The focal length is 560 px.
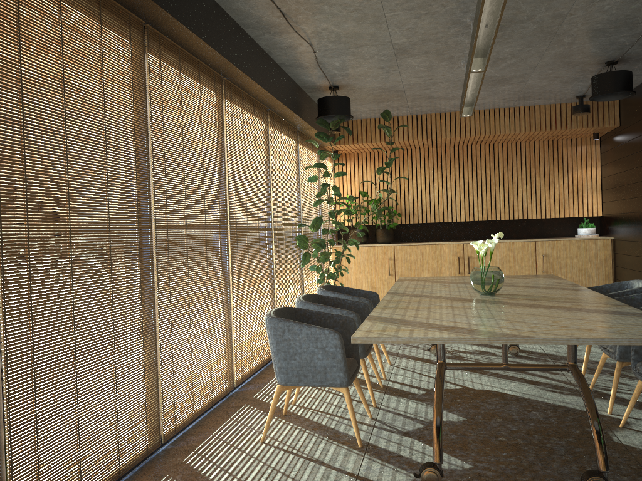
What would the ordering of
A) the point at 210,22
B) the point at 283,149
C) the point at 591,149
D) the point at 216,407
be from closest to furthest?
1. the point at 210,22
2. the point at 216,407
3. the point at 283,149
4. the point at 591,149

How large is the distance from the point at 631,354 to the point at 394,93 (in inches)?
193

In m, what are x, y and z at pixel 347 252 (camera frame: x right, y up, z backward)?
(0.50, -0.22, -10.40)

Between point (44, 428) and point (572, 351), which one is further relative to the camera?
point (572, 351)

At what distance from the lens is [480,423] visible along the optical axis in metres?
4.33

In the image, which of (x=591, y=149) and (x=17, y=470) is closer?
(x=17, y=470)

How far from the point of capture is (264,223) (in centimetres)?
654

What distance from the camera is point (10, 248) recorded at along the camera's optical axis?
2.66 meters

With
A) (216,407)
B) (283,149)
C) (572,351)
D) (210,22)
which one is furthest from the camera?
(283,149)

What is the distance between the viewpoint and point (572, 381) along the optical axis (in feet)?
17.6

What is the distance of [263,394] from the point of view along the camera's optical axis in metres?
5.32

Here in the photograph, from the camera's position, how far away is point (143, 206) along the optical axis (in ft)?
12.7

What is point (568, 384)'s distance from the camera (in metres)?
5.26

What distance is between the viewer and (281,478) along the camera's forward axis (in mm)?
3467

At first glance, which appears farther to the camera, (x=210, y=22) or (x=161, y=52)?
(x=210, y=22)

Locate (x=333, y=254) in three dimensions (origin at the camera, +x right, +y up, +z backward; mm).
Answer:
(230, -265, -10463)

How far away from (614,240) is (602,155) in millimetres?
1602

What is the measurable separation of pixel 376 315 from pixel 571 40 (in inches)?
161

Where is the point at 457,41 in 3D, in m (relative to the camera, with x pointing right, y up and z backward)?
(1.44, 2.11, -5.88)

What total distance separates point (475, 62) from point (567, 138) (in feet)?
20.8

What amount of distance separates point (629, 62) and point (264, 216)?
4.90 metres

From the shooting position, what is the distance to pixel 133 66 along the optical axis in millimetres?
3797

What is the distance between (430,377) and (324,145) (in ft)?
17.4
